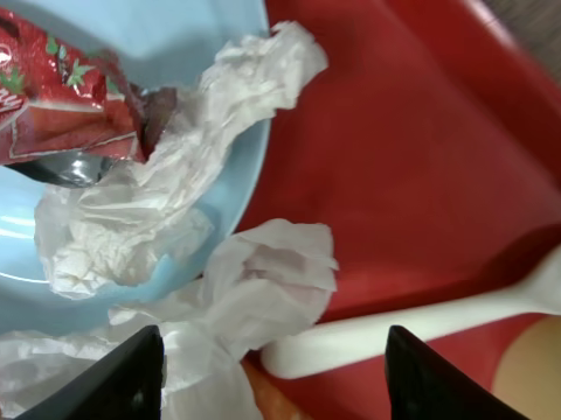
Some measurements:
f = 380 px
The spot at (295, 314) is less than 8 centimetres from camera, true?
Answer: nope
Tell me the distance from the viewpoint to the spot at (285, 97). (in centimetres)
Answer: approx. 10 centimetres
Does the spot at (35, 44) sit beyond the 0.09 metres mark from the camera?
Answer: yep
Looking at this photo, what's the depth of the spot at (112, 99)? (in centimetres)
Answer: approx. 11 centimetres
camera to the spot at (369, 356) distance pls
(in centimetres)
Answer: approx. 15 centimetres
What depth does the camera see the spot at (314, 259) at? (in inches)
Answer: approx. 5 inches
